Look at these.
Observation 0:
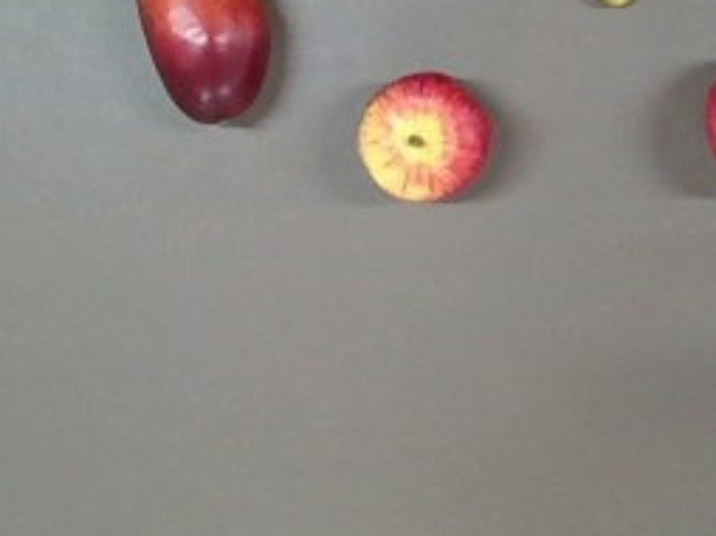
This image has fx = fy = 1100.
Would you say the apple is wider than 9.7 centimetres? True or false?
False
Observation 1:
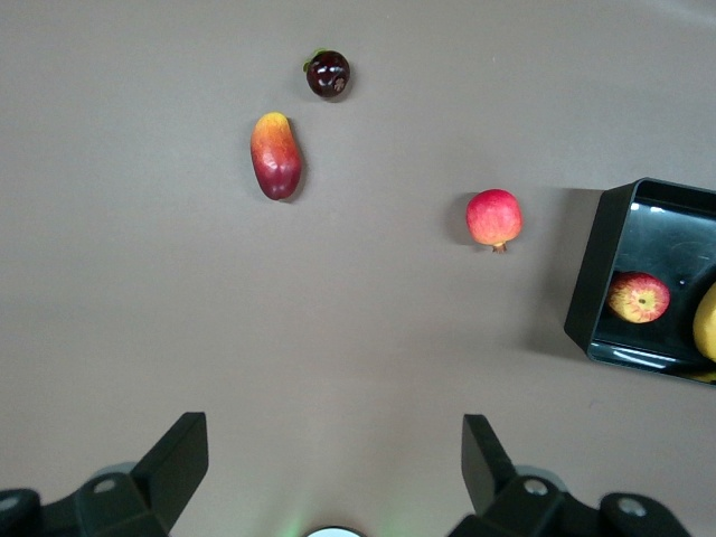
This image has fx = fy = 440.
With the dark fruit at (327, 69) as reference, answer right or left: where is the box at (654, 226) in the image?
Right
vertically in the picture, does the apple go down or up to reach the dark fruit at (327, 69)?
Up
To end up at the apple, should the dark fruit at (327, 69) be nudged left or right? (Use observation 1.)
Right
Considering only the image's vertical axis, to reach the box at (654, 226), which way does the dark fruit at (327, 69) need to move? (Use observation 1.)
Down
